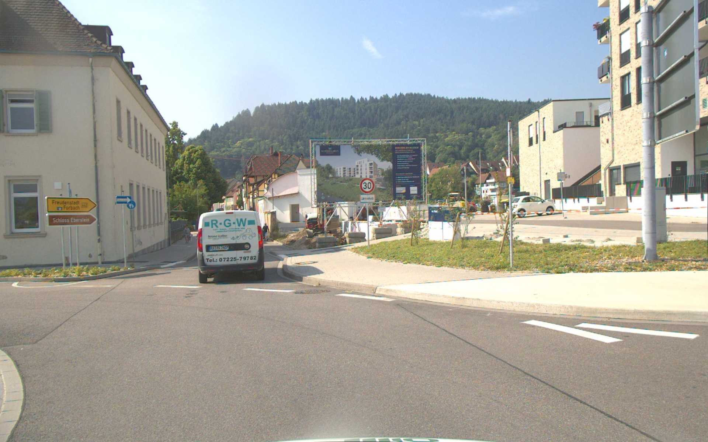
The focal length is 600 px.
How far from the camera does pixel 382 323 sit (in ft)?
28.1

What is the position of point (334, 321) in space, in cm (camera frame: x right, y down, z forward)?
(-37, 146, 875)

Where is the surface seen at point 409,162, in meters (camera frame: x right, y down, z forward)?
(2.84, -2.96, 33.82)

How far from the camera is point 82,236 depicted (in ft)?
84.0

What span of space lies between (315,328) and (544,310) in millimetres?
3619

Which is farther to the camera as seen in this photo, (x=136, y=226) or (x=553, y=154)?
(x=553, y=154)

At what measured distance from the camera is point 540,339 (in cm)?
737

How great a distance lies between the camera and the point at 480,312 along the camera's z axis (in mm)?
9431

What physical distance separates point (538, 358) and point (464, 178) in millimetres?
19251

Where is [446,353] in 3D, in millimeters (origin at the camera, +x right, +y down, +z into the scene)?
(969, 1459, 6670)

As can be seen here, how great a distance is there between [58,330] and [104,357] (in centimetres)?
223

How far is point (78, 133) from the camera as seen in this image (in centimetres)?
2547

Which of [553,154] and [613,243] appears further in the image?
[553,154]

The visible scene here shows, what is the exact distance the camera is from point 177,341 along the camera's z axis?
738 cm

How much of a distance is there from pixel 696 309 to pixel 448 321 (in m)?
3.35

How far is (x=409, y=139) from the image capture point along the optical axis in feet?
111

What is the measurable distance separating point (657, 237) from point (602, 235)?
273 centimetres

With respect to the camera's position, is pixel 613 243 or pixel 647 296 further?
pixel 613 243

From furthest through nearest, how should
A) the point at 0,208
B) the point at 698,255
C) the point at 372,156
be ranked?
1. the point at 372,156
2. the point at 0,208
3. the point at 698,255

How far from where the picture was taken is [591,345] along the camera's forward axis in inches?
272

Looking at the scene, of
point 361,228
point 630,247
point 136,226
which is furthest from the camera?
point 361,228

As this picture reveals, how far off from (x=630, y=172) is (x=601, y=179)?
501cm

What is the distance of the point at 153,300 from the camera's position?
459 inches
